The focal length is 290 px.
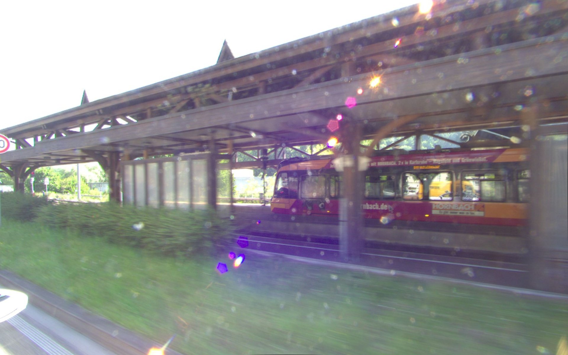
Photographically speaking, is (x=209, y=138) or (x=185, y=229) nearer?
(x=185, y=229)

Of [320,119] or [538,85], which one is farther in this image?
[320,119]

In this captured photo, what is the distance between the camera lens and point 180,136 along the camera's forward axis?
833cm

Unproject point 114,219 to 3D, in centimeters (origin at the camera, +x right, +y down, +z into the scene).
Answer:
(-409, 85, 700)

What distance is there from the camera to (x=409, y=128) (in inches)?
288

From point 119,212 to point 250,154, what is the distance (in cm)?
1826

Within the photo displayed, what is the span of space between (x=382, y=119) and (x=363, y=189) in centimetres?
159

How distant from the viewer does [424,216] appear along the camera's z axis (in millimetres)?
12891

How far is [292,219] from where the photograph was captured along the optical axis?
14010 mm

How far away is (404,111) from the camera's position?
5751 mm

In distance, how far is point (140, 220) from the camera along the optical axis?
247 inches

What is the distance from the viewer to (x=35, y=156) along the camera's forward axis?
47.4 ft

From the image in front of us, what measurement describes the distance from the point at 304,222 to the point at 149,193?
6849mm

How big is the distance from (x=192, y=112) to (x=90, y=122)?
30.3ft

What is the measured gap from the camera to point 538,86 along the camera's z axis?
13.2ft

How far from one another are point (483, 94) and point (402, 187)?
30.5 ft

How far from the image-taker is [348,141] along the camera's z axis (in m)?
6.32

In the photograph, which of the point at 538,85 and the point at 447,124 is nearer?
the point at 538,85

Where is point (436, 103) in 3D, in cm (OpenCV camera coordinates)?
(263, -132, 502)

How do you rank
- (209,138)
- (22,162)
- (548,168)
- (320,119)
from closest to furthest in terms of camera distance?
(548,168), (320,119), (209,138), (22,162)

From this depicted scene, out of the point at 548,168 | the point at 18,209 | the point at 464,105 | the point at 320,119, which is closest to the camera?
the point at 548,168

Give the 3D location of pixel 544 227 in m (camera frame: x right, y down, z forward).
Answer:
(3.50, 0.58, 3.90)

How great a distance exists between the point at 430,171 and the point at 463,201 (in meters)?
1.74
